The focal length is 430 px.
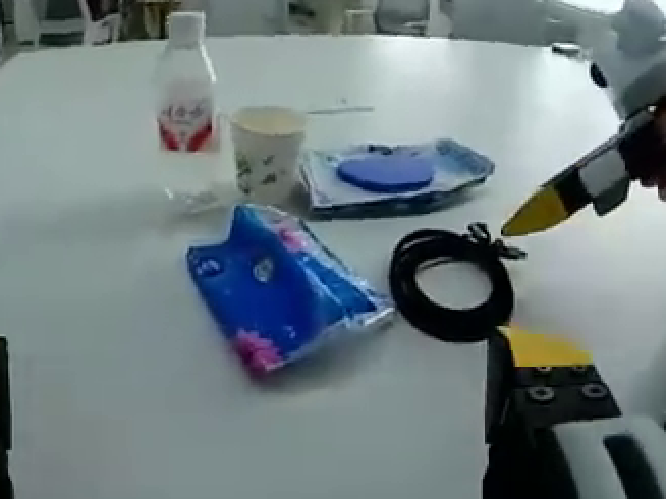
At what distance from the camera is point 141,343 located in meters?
0.257

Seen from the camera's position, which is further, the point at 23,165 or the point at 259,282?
the point at 23,165

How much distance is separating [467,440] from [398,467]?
45 mm

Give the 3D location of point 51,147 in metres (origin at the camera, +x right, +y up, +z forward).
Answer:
(-0.350, 0.115, 0.445)

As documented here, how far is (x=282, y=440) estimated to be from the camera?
0.221 metres

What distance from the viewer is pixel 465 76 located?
86.7 cm

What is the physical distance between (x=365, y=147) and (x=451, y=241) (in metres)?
0.193

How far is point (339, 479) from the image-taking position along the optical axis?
206mm

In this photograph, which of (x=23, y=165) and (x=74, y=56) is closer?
(x=23, y=165)

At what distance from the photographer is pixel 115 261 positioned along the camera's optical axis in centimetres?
31.1

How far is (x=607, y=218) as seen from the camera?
429 millimetres

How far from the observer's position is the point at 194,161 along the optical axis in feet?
1.131

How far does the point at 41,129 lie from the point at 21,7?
2718 mm

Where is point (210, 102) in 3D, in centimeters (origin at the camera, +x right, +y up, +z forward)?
(-9.8, 11.8, 32.4)

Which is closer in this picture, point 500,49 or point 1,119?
point 1,119

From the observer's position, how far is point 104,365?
23.7 cm

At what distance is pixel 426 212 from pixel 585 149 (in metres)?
0.372
